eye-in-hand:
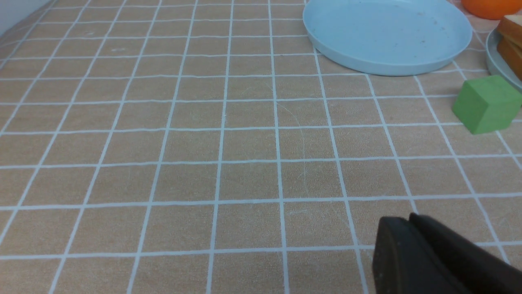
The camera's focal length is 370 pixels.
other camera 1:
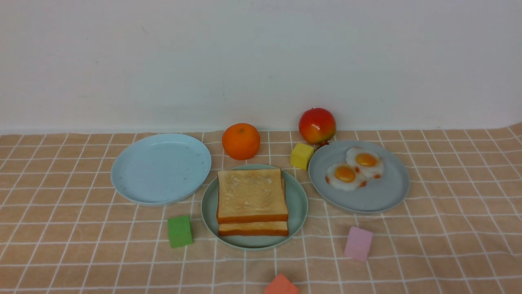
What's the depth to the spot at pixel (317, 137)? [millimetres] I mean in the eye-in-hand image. ~320 mm
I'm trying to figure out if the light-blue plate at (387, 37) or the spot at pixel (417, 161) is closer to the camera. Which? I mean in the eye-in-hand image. The spot at pixel (417, 161)
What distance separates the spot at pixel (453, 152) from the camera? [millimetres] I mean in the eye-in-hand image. ~307 mm
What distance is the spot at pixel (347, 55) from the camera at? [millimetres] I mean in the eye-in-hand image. ~383 mm
